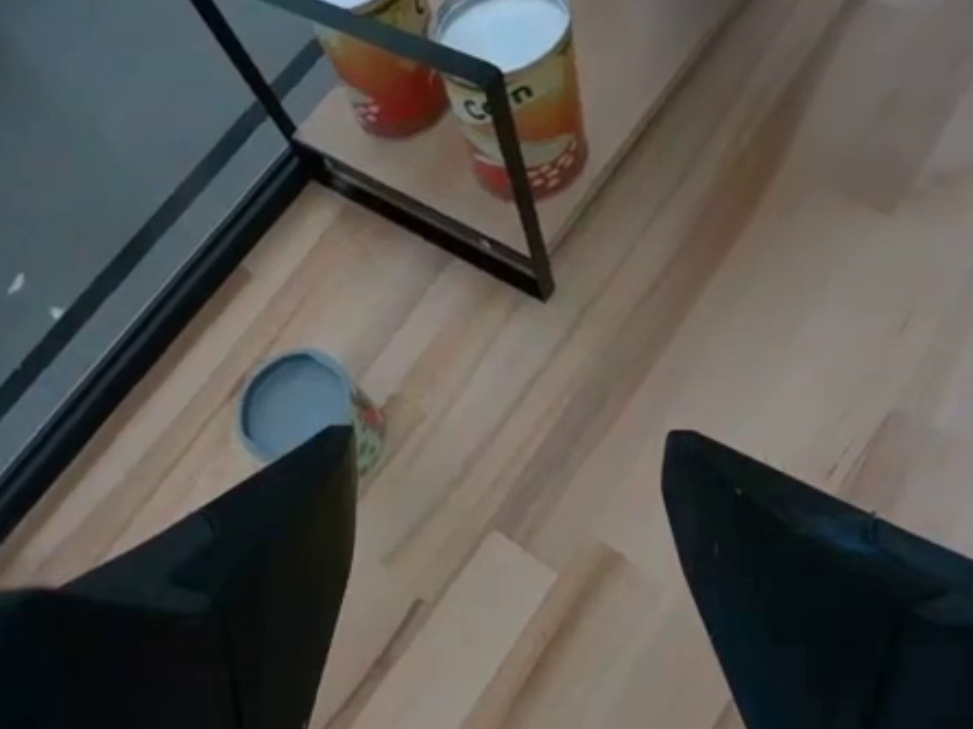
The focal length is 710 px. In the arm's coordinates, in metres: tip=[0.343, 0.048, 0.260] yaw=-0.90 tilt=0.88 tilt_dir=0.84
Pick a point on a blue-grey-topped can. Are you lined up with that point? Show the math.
Blue-grey-topped can: pixel (299, 402)
Where the gripper would land if lowered straight down: (594, 655)
Gap right in the image: about -0.141 m
Gap up in the image: about 0.122 m
Image right, in the arm's axes = (cos(yaw), sin(yaw)) = (cos(-0.90), sin(-0.90)) = (0.622, -0.783)
Image up, in the arm's axes = (-sin(yaw), cos(yaw)) = (0.783, 0.622)
Move = gap right * image right + gap up * image up = -0.141 * (0.622, -0.783) + 0.122 * (0.783, 0.622) = (0.008, 0.186) m
Goal = tip + move = (0.343, 0.048) + (0.008, 0.186) = (0.351, 0.234) m
Length of the move = sqrt(0.008^2 + 0.186^2) = 0.186 m
Lined up (within 0.02 m)? 0.186 >= 0.02, so no
